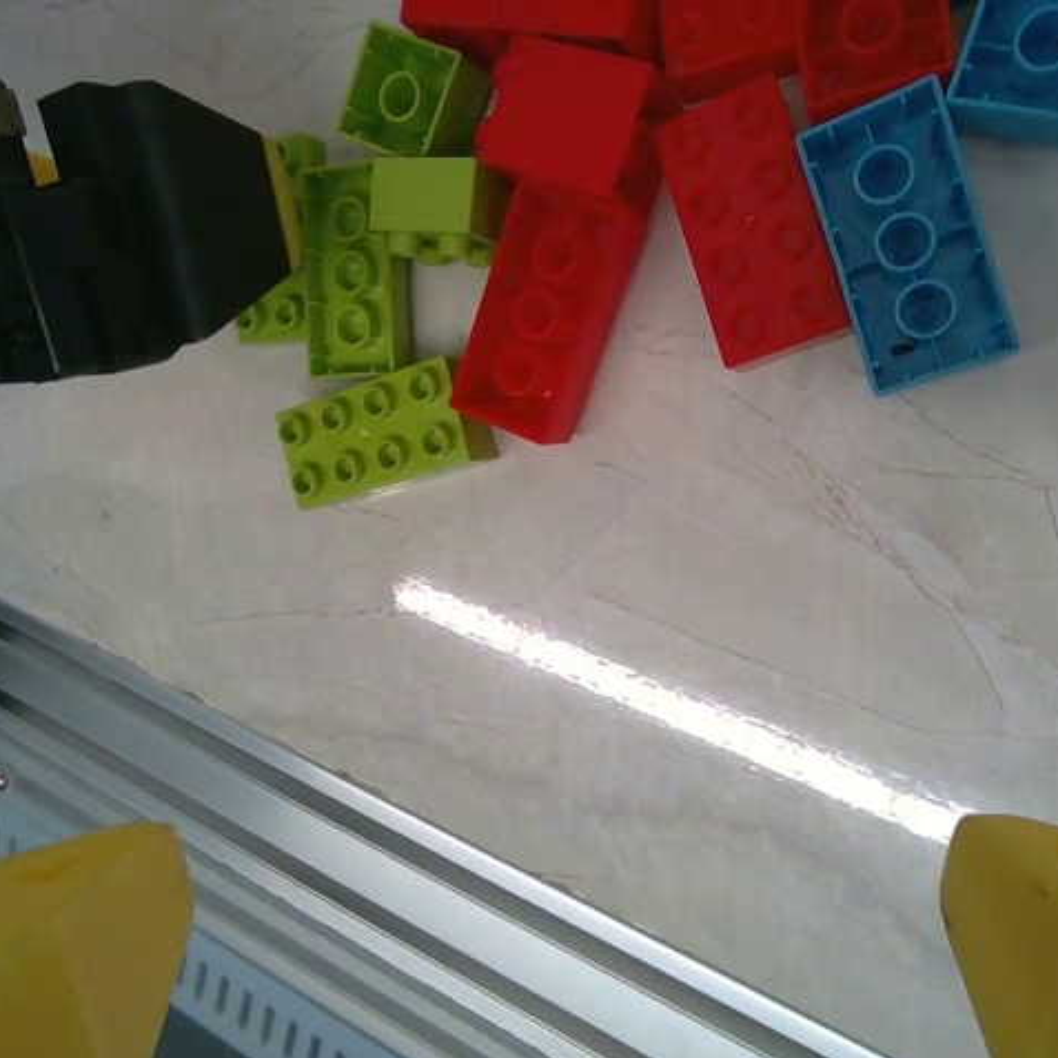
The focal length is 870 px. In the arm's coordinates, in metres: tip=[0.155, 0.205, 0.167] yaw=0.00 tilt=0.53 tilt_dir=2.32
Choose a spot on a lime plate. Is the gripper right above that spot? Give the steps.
Lime plate: pixel (369, 422)
Going straight down, the gripper lands at: (771, 617)
Error right in the picture: about -0.116 m
Error up in the picture: about 0.056 m
Picture right, in the arm's axes = (cos(yaw), sin(yaw)) = (cos(0.00), sin(0.00)) = (1.000, 0.000)
Picture up, in the arm's axes = (-sin(yaw), cos(yaw)) = (0.000, 1.000)
Move = error right * picture right + error up * picture up = -0.116 * (1.000, 0.000) + 0.056 * (0.000, 1.000) = (-0.116, 0.056) m
Goal = tip + move = (0.155, 0.205) + (-0.116, 0.056) = (0.039, 0.261) m
Length of the move = sqrt((-0.116)^2 + 0.056^2) = 0.129 m
Lined up (within 0.02 m)? 0.129 >= 0.02, so no
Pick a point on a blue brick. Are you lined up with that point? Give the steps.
Blue brick: pixel (910, 234)
Going straight down, the gripper lands at: (771, 617)
Error right in the picture: about 0.034 m
Error up in the picture: about 0.094 m
Picture right, in the arm's axes = (cos(yaw), sin(yaw)) = (cos(0.00), sin(0.00)) = (1.000, 0.000)
Picture up, in the arm's axes = (-sin(yaw), cos(yaw)) = (0.000, 1.000)
Move = error right * picture right + error up * picture up = 0.034 * (1.000, 0.000) + 0.094 * (0.000, 1.000) = (0.034, 0.094) m
Goal = tip + move = (0.155, 0.205) + (0.034, 0.094) = (0.189, 0.299) m
Length of the move = sqrt(0.034^2 + 0.094^2) = 0.100 m
Lined up (within 0.02 m)? 0.100 >= 0.02, so no
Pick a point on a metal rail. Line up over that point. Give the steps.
Metal rail: pixel (293, 823)
Going straight down, the gripper lands at: (771, 617)
Error right in the picture: about -0.169 m
Error up in the picture: about -0.086 m
Picture right, in the arm's axes = (cos(yaw), sin(yaw)) = (cos(0.00), sin(0.00)) = (1.000, 0.000)
Picture up, in the arm's axes = (-sin(yaw), cos(yaw)) = (0.000, 1.000)
Move = error right * picture right + error up * picture up = -0.169 * (1.000, 0.000) + (-0.086) * (0.000, 1.000) = (-0.169, -0.086) m
Goal = tip + move = (0.155, 0.205) + (-0.169, -0.086) = (-0.014, 0.119) m
Length of the move = sqrt((-0.169)^2 + (-0.086)^2) = 0.190 m
Already lined up (within 0.02 m)? 0.190 >= 0.02, so no
